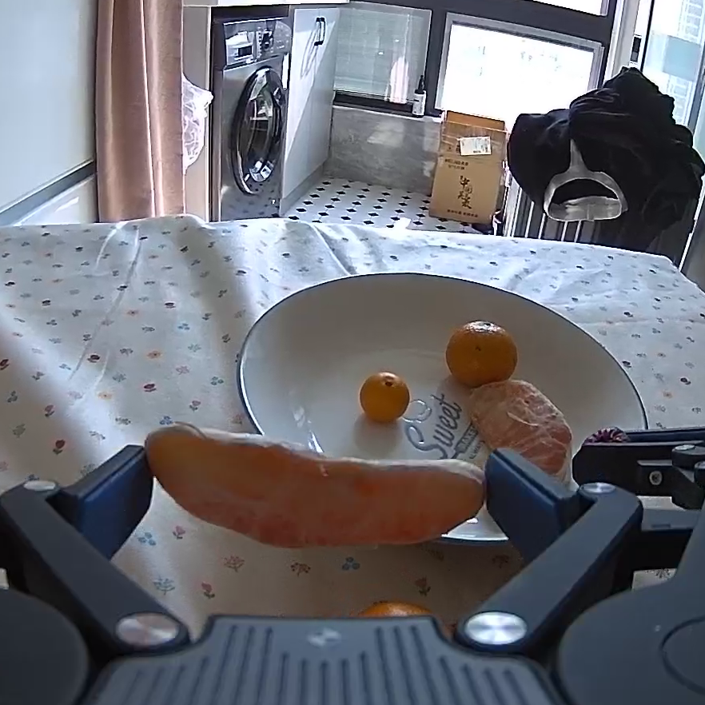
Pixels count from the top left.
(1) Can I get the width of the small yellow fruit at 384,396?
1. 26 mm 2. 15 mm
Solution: 1
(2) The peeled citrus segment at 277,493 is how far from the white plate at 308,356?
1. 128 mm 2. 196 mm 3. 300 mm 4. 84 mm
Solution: 2
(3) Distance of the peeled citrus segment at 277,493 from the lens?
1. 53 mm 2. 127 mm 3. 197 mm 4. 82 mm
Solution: 2
